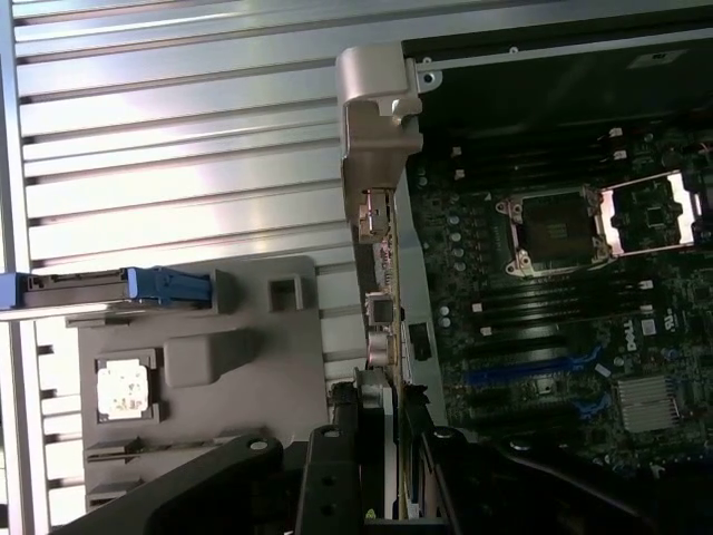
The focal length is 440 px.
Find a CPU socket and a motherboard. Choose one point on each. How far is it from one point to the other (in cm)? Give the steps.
CPU socket: at (553, 223), depth ≈ 38.6 cm
Motherboard: at (568, 256), depth ≈ 38.4 cm
Difference in the image plane ≈ 3.2 cm
Depth difference = 38.6 - 38.4 = 0.2 cm
Straight-line distance = sqrt(difference in the image plane^2 + depth difference^2) = sqrt(3.2^2 + 0.2^2) = 3.2 cm
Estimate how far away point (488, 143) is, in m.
0.389
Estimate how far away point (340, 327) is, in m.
0.401
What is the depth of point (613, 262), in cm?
38.4
